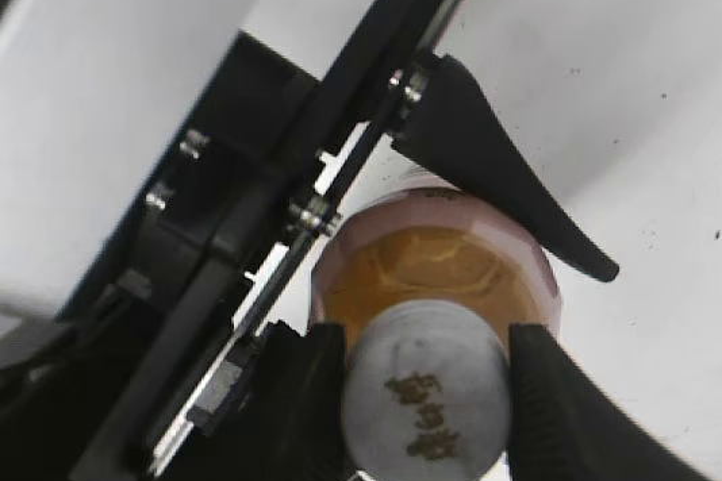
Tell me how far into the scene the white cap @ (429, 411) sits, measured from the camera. ~103 millimetres
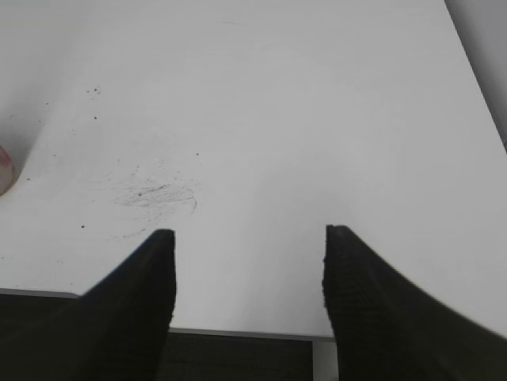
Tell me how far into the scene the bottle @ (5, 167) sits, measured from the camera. ~397 millimetres
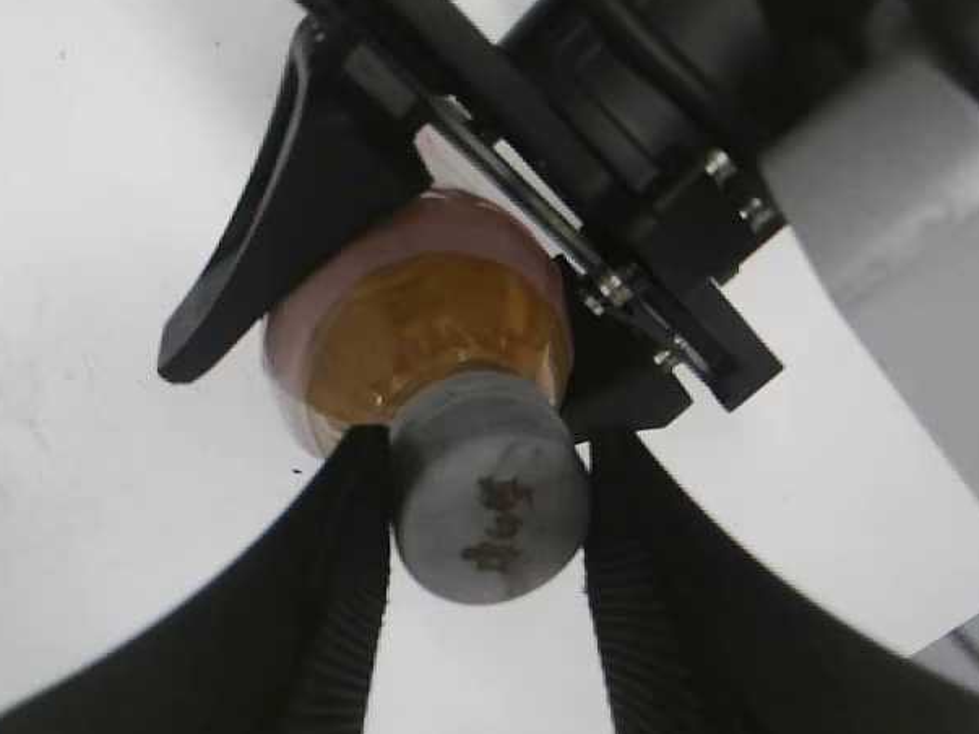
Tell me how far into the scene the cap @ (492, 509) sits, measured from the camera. ~104 millimetres
